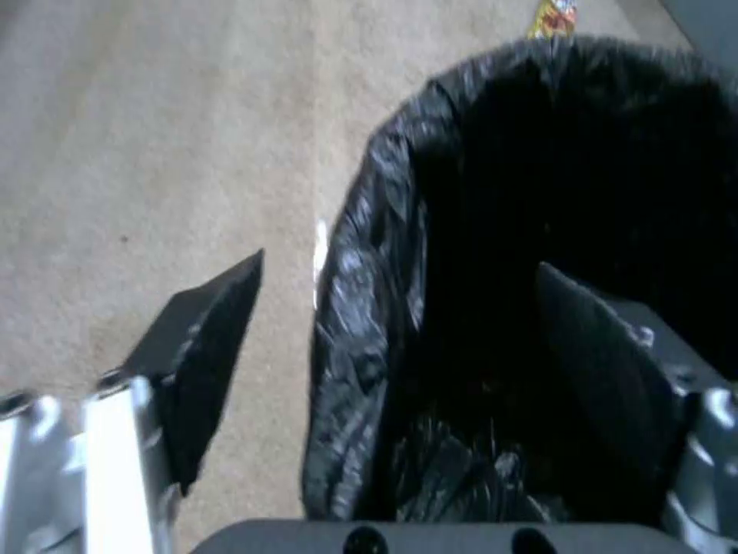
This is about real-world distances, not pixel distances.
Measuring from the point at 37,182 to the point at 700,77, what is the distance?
23.06 inches

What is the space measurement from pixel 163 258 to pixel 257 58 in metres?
0.30

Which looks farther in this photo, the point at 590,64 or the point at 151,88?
the point at 151,88

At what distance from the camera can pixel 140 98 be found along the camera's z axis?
0.51 meters

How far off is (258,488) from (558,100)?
0.31 meters

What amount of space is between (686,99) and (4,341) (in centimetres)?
51.8

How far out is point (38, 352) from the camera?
0.34 meters

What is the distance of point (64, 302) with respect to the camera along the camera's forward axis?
0.37 m

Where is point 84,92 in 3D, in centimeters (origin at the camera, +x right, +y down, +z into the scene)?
(-38.3, -18.4, 50.0)

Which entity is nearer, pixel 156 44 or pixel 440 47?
pixel 156 44

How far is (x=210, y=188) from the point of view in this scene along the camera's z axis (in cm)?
45.3

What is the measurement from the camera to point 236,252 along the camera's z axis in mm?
419

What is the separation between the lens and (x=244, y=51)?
0.58 meters

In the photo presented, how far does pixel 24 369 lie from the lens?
1.101ft

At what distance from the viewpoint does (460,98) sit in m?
0.15

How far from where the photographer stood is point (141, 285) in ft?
1.27

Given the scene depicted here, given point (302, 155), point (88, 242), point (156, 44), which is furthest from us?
point (156, 44)

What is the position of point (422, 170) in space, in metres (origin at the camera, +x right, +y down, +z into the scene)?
(0.020, -0.029, 0.136)

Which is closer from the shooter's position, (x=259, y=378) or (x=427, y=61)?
(x=259, y=378)

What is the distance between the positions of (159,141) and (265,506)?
1.208 feet

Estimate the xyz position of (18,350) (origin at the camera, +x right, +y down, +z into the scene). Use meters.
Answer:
(-0.324, 0.052, 0.342)

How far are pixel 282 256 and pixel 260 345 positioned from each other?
0.08m

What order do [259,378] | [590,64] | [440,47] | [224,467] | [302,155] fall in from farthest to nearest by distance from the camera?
[440,47] > [302,155] > [259,378] > [224,467] > [590,64]
